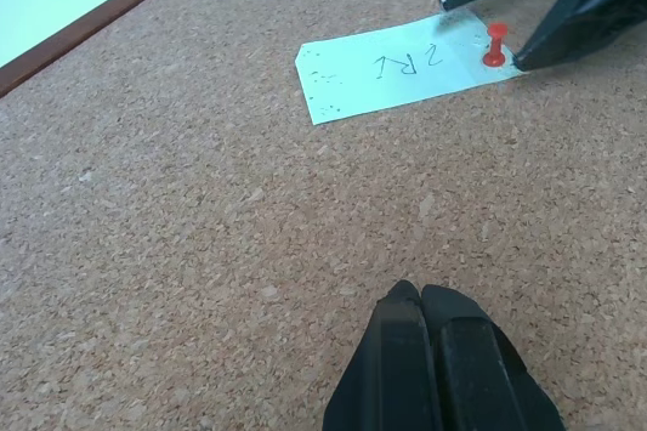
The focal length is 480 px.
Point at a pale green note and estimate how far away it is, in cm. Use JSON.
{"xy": [418, 61], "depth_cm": 17.4}
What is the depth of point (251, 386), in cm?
9.9
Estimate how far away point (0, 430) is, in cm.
9.9
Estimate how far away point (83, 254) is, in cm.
13.0
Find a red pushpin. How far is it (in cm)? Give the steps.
Pixel: (493, 58)
Edge pixels: (493, 66), (497, 23)
Apparent span = √((497 − 493)² + (66 − 23)²) = 43 px
Physical span ≈ 1.5 cm
Depth = focal length × physical span ÷ apparent span = 480 × 1.5 ÷ 43 = 16.7 cm
